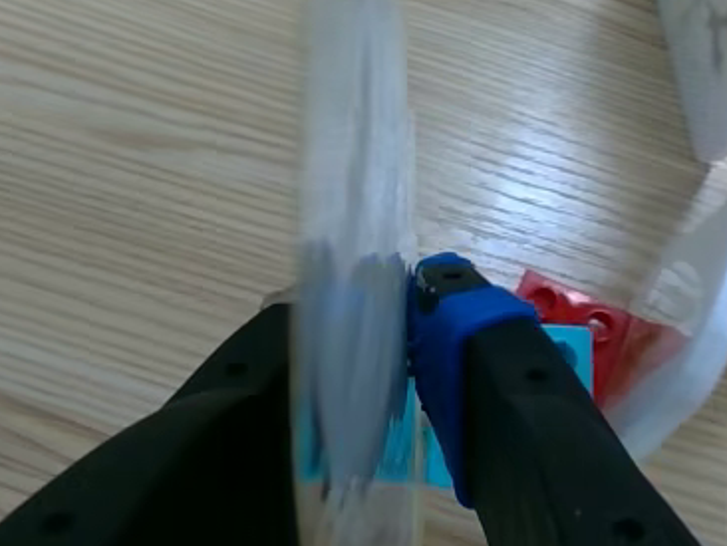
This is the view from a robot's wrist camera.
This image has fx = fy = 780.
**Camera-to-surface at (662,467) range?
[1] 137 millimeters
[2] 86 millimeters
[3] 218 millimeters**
3

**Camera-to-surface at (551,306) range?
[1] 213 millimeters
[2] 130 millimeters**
1

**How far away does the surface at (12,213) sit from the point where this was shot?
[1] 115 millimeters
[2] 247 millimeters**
2

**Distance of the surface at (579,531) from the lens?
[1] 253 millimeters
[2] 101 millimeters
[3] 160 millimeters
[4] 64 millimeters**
4

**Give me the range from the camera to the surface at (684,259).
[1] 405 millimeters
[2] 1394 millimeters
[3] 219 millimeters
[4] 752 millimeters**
3

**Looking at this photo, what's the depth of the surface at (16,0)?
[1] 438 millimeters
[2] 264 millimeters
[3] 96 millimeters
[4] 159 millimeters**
2

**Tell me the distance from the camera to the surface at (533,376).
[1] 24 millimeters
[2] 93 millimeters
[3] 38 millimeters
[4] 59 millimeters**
2

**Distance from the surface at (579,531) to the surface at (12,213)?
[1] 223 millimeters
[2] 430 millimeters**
1

